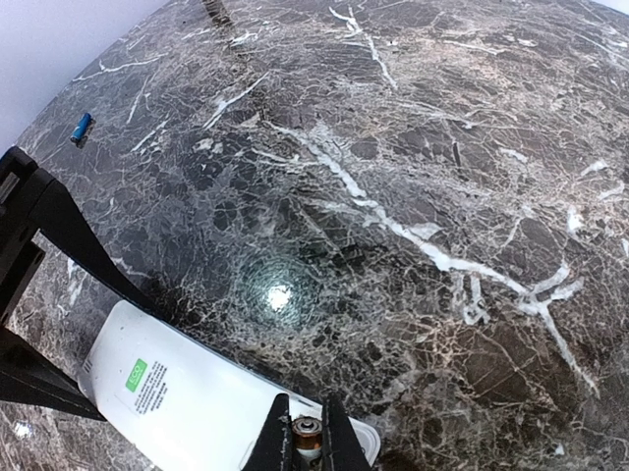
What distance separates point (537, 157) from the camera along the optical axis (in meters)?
0.14

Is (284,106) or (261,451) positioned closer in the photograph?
(261,451)

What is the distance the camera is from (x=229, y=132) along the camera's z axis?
0.22 m

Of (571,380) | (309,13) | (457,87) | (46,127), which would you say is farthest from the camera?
(46,127)

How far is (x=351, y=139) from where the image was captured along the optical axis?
0.18 m

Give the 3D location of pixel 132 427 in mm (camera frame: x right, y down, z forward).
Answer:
(-73, 80, 113)

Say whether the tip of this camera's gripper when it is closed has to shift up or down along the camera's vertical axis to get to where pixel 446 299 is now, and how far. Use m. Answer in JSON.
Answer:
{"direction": "up", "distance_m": 0.027}

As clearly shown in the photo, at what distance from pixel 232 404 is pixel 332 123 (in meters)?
0.16

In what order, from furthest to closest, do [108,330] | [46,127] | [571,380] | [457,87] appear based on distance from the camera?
[46,127] > [457,87] > [108,330] > [571,380]

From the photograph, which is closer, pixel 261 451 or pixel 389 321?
pixel 261 451

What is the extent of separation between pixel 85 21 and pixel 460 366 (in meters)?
0.75

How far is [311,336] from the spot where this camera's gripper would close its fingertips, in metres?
0.04

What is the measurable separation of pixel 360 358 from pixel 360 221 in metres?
0.06

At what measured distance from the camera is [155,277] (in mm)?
172

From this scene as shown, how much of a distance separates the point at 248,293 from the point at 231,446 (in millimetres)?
70

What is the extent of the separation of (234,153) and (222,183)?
23mm

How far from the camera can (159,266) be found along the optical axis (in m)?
0.17

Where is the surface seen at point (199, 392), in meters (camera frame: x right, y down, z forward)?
(-0.041, 0.060, 0.115)

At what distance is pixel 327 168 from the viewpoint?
0.18 metres

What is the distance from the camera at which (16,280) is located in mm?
128

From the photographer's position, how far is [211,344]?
0.470 ft

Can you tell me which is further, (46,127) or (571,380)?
(46,127)

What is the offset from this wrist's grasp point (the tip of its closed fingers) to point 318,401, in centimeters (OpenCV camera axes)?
(0.5, 1.2, 2.6)

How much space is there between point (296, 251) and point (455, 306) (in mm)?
75

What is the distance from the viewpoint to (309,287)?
0.475ft

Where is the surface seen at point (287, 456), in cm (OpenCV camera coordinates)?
(-0.4, 5.0, 6.5)

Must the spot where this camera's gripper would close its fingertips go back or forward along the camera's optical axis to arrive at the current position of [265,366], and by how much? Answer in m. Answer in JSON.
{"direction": "forward", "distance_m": 0.039}
